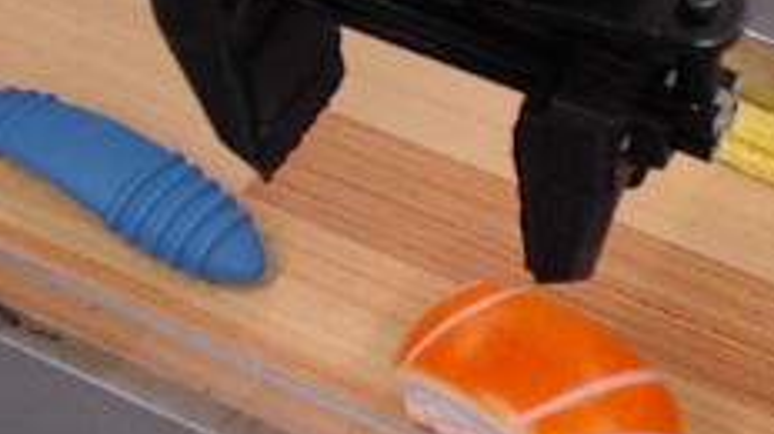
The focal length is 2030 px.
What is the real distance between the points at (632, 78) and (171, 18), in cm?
7.5
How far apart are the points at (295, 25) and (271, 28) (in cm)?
0.7
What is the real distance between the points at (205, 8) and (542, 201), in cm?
5.8
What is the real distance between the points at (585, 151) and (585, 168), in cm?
0.4
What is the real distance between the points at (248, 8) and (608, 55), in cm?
6.3
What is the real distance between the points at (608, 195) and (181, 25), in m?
0.071
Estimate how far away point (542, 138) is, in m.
0.286
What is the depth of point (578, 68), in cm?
28.3
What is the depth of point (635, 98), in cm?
28.3
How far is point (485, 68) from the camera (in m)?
0.298
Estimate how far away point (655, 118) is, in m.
0.287
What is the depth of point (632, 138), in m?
0.289
